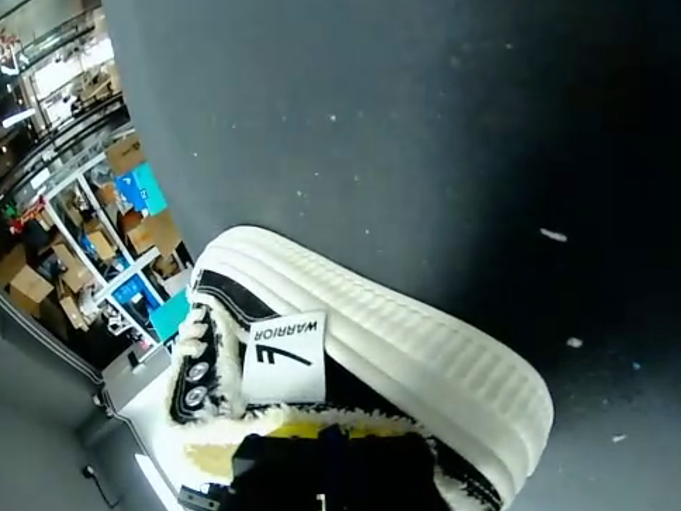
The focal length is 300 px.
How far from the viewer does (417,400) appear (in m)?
0.082

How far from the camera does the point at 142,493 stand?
2099mm

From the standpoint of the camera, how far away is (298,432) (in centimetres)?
8.0

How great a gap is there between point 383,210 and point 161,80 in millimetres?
205

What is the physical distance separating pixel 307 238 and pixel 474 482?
0.123 meters

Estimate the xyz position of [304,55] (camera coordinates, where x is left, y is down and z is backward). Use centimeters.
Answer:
(1.0, -6.2, -7.6)

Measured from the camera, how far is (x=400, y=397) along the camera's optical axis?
84 mm

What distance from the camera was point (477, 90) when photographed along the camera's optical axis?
0.050 metres

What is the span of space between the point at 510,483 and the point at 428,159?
9.5 centimetres

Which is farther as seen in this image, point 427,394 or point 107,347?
point 107,347

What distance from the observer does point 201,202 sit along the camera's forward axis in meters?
0.251

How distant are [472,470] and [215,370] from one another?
0.107 m

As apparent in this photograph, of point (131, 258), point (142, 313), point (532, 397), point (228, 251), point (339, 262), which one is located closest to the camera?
point (532, 397)

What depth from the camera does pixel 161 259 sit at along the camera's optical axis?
268.6cm

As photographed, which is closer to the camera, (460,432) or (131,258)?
(460,432)

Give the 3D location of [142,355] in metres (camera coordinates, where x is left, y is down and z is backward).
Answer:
(2.707, 1.290, -3.214)

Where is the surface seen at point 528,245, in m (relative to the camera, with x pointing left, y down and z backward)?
(-0.045, -0.004, -0.061)

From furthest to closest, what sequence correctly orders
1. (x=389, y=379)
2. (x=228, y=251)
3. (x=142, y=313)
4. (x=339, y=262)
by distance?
(x=142, y=313)
(x=228, y=251)
(x=339, y=262)
(x=389, y=379)

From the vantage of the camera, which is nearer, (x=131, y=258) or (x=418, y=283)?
(x=418, y=283)

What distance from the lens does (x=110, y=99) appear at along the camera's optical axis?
5.809 feet

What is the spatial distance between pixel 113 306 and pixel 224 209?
135.25 inches

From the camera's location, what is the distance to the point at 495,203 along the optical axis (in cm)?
6.3

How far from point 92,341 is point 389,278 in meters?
4.508
